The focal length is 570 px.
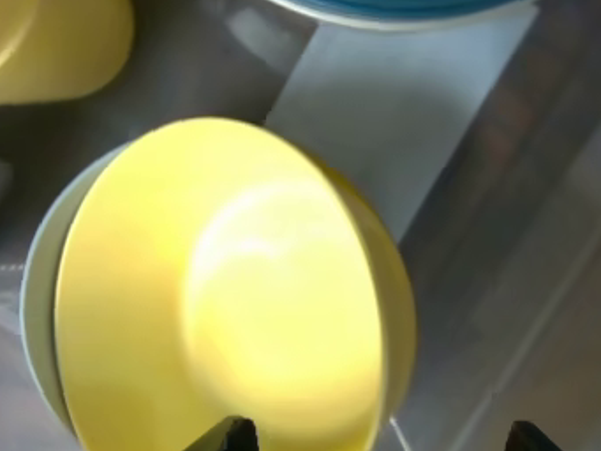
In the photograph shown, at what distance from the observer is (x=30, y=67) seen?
0.531ft

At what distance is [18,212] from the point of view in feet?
0.810

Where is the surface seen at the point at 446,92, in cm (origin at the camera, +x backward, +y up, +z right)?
(-23.0, 5.4, 6.0)

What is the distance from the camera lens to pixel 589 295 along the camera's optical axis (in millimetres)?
237

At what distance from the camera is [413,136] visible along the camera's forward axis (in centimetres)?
23.2

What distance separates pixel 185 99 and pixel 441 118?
103 mm

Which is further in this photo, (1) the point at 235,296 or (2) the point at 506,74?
(2) the point at 506,74

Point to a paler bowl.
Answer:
[37,316]

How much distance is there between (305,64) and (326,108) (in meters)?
0.019

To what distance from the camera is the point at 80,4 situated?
0.173 meters

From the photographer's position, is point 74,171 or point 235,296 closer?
point 235,296

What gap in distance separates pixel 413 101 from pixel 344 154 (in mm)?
35

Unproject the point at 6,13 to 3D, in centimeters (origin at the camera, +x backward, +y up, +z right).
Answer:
(-13.8, 4.7, -6.4)

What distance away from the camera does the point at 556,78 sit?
9.01 inches

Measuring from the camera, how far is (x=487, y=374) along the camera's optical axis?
0.242 meters

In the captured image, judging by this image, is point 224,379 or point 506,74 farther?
point 506,74

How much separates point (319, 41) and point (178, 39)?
55mm

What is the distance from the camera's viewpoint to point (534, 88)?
23.0 centimetres
